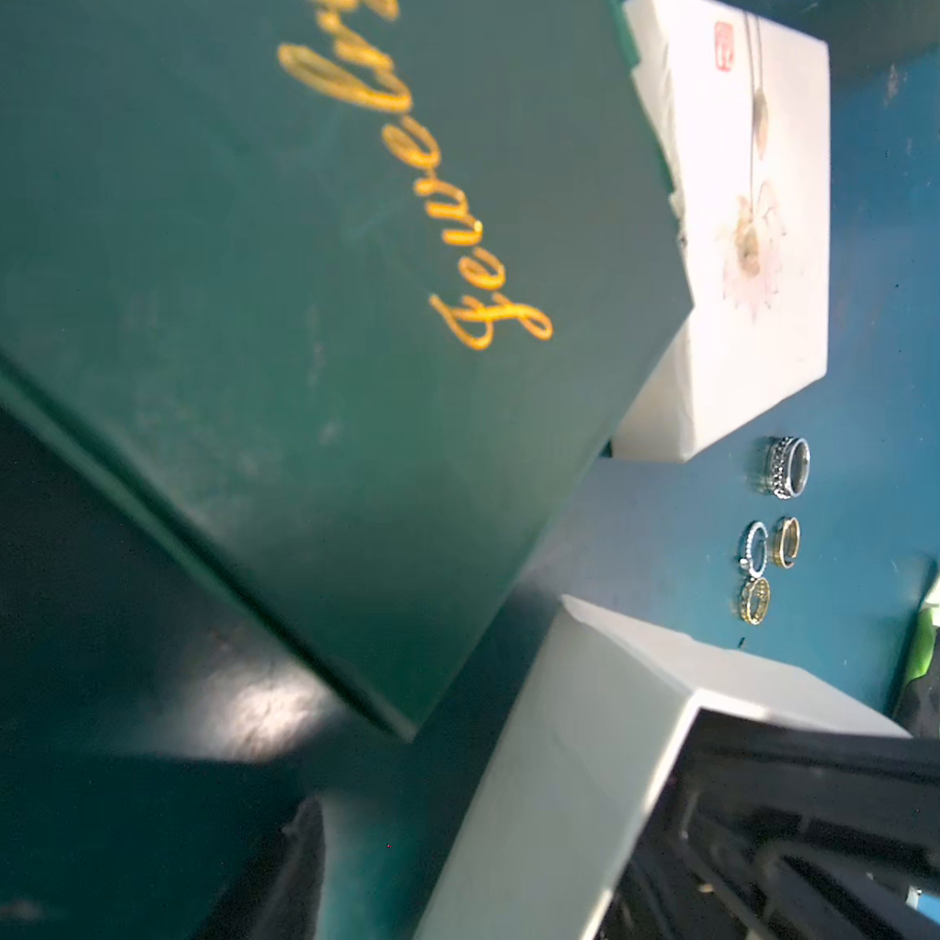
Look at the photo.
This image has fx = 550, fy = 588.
Tell me the gap between the fingertips and the white box at column 754, row 193. Report lengths in cm. Return JSON.
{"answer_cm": 13.4}
Gripper needs to face the green Jewelry box at column 271, row 219. What's the shift across and up/down? Report lengths in cm. Return JSON. Use signs: + is right and up.
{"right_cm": -1.7, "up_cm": 8.5}
